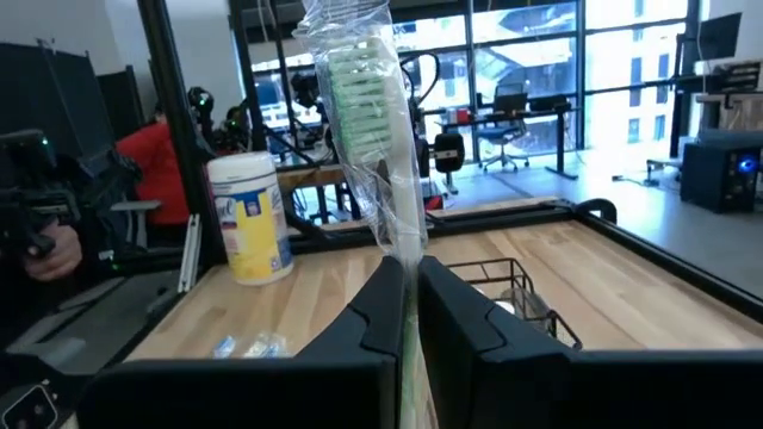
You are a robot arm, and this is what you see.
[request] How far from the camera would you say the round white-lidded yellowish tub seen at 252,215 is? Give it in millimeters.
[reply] 614 millimeters
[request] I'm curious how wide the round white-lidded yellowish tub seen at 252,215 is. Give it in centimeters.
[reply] 10.1 centimeters
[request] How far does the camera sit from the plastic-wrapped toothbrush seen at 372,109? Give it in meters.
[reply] 0.110 meters
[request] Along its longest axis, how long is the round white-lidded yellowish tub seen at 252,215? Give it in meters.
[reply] 0.212 meters
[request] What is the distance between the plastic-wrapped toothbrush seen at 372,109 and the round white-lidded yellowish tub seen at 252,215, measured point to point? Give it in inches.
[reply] 21.4 inches
